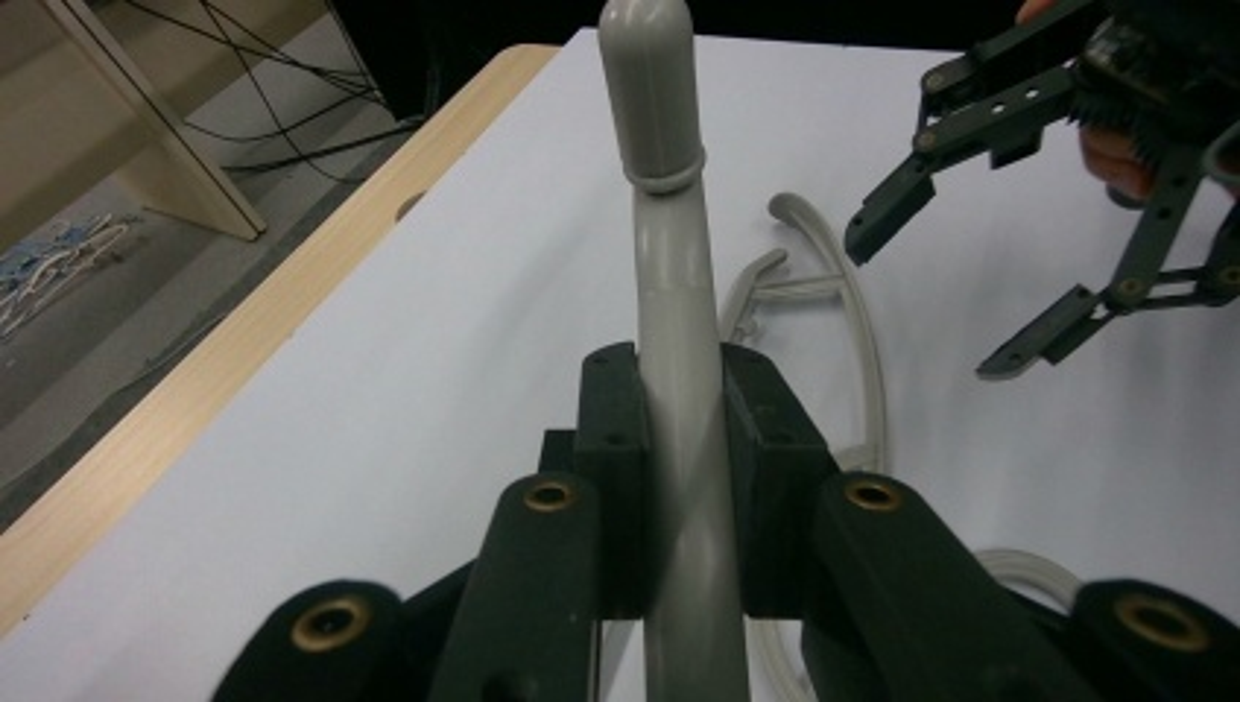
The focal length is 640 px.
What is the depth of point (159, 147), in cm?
141.4
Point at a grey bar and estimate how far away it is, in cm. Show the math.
Position in the image: (679, 364)
Opposite edges: (640, 353), (719, 348)
Apparent size = sqrt((719 - 640)**2 + (353 - 348)**2) = 79 px
Physical size ~ 1.3 cm
Depth = focal length * physical size / apparent size = 640 * 1.3 / 79 = 10.5 cm
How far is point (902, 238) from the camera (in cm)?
37.4
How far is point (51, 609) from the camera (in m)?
0.335
